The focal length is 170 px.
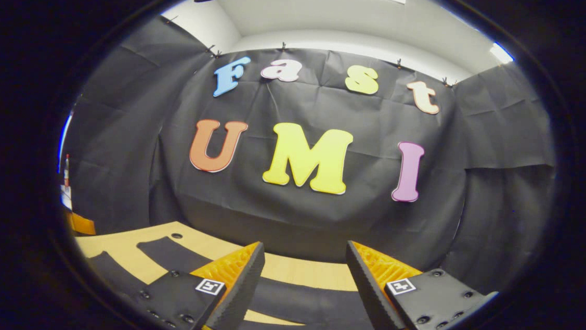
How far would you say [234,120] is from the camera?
30.95 inches

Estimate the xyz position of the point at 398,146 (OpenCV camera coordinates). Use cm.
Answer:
(51.8, -11.4, 70.8)

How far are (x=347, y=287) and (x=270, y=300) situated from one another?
0.913 feet

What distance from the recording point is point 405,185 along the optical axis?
2.145ft

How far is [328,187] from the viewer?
70.6 cm

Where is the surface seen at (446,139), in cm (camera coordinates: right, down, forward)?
(90.5, -19.8, 67.1)

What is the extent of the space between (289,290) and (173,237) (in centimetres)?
61.6

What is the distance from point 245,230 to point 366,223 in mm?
570

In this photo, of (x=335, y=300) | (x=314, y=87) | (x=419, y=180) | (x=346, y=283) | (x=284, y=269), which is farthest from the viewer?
(x=314, y=87)

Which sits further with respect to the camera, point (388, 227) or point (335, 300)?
point (388, 227)

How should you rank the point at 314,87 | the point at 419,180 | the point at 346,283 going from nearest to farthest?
the point at 346,283
the point at 419,180
the point at 314,87

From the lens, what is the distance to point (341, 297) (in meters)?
0.33

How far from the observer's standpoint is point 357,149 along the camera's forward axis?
732mm

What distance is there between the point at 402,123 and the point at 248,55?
105.3cm

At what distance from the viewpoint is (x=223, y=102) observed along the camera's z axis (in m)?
0.78

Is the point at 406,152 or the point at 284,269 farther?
the point at 406,152

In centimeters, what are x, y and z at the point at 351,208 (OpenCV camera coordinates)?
(25.3, 21.4, 66.5)

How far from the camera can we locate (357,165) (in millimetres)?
713

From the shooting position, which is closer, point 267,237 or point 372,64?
point 267,237

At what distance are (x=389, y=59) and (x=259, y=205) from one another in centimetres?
144.0

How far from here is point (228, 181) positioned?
750mm

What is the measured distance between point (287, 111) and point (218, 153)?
41.8cm

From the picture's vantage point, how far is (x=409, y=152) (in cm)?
68.8
